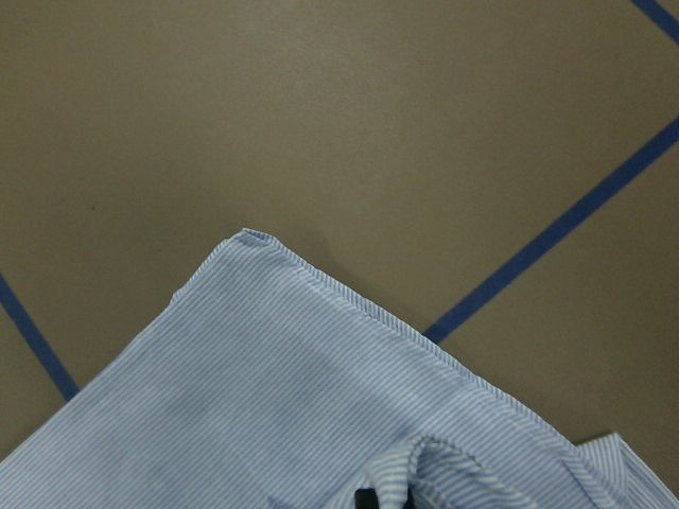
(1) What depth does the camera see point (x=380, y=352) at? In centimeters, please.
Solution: 25.5 cm
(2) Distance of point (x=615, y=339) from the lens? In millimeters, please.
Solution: 255 mm
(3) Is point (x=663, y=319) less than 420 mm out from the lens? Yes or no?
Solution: yes
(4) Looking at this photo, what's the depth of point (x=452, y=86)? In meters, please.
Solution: 0.285 m
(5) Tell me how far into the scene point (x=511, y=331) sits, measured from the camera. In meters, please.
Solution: 0.258 m
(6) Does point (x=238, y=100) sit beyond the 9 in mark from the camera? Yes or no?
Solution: yes
